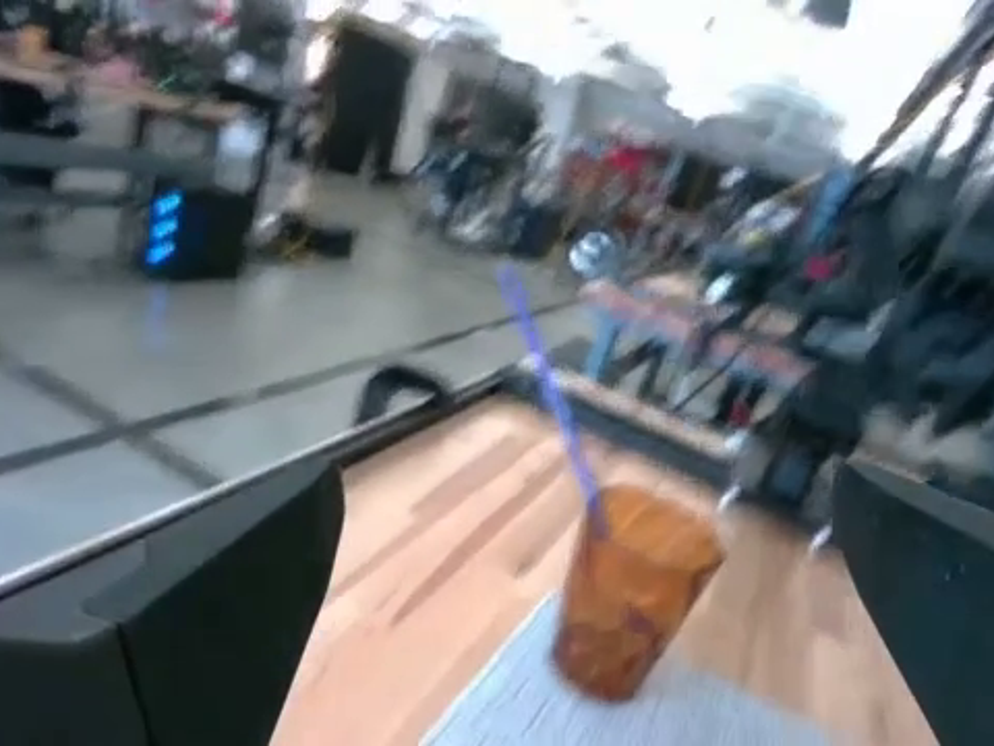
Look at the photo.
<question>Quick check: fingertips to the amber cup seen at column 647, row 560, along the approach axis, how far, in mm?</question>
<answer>232 millimetres</answer>
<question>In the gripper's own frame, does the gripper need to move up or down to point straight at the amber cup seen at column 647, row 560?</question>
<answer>Down</answer>
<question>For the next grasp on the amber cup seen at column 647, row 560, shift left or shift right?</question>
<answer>Right</answer>
